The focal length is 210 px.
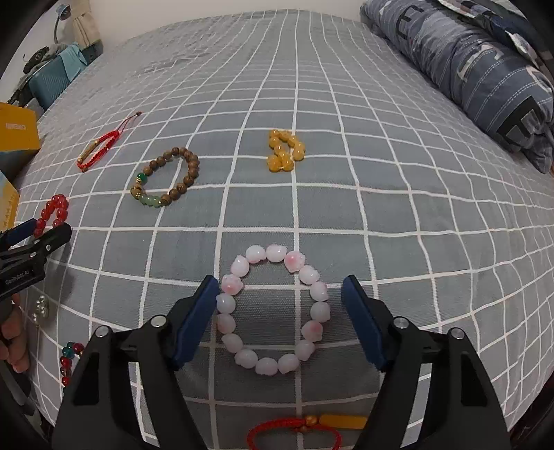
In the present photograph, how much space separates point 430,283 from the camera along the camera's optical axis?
12.4 centimetres

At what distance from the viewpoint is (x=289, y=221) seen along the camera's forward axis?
14.4cm

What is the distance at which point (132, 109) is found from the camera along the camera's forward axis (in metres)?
0.240

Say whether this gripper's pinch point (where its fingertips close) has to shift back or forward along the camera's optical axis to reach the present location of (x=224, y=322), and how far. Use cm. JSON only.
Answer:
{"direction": "back", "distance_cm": 1.8}

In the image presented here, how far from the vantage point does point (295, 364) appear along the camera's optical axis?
0.101 metres

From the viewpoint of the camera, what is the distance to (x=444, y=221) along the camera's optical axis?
149 mm

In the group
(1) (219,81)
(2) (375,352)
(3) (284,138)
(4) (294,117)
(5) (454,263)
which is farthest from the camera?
(1) (219,81)

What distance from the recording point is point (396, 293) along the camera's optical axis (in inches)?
4.80

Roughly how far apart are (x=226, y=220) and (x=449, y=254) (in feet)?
0.580

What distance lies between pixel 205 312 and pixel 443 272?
16.4 cm

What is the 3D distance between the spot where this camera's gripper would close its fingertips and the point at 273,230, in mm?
36

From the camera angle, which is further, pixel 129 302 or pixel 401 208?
pixel 401 208

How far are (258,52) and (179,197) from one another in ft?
1.525

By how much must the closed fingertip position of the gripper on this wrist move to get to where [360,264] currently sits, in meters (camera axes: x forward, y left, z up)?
(0.003, -0.050, 0.011)

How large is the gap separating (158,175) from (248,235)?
0.104 meters

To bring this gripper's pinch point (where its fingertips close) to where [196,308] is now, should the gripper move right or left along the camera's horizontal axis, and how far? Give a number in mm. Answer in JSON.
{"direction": "left", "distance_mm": 38}

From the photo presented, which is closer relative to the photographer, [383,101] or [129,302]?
[129,302]

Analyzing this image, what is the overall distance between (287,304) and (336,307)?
1.16 inches

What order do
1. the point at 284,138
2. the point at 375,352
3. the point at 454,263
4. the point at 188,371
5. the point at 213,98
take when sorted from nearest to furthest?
the point at 375,352, the point at 188,371, the point at 454,263, the point at 284,138, the point at 213,98

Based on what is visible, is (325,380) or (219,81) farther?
(219,81)

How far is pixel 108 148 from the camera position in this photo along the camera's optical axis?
185 millimetres

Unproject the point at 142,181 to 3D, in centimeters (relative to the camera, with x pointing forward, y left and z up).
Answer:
(15.2, 12.1, 3.8)

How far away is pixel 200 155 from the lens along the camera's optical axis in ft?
0.569

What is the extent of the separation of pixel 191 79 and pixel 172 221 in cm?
31.0

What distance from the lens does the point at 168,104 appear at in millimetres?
234

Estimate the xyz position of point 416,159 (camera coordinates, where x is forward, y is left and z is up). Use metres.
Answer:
(0.182, -0.137, 0.068)

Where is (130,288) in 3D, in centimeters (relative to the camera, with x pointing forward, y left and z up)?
(11.3, 10.3, -4.3)
